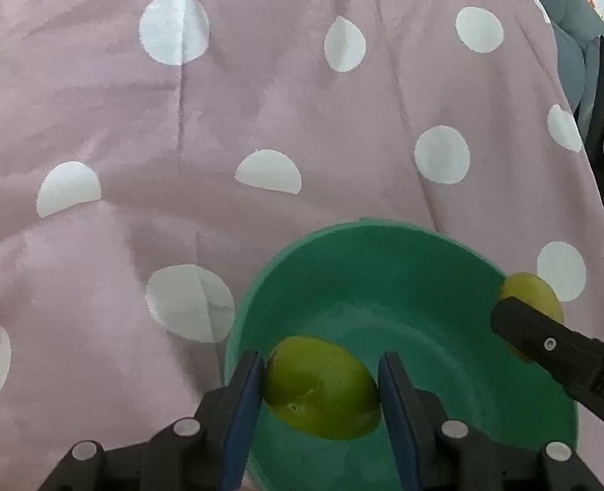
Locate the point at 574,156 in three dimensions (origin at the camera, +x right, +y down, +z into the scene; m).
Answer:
(0.334, -0.119, 0.335)

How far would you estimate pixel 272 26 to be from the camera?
305mm

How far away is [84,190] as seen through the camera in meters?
0.290

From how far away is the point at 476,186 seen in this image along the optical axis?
1.179 ft

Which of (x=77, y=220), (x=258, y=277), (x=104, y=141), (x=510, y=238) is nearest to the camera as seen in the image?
(x=258, y=277)

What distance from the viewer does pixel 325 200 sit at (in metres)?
0.357

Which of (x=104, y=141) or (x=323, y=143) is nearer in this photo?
(x=104, y=141)

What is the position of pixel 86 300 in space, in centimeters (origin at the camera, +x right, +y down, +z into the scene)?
(-15.8, 3.7, 22.3)

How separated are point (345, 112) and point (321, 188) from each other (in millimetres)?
99

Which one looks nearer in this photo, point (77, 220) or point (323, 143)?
point (77, 220)

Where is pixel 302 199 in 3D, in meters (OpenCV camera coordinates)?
(0.000, -0.045, 0.343)

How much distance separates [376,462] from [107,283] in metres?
0.218

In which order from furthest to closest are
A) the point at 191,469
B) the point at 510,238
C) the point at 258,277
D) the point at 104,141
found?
the point at 510,238, the point at 104,141, the point at 258,277, the point at 191,469

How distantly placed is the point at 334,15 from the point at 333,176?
0.188m

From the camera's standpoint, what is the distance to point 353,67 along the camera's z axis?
1.248 ft

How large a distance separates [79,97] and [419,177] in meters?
0.355

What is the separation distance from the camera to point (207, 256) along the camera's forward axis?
0.263 m

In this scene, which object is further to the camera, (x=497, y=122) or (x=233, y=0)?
(x=497, y=122)

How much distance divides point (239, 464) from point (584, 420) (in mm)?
351

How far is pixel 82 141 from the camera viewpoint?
27.6 centimetres

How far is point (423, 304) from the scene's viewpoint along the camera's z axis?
0.834ft

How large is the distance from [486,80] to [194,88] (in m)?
0.331

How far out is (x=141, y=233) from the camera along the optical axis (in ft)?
0.803
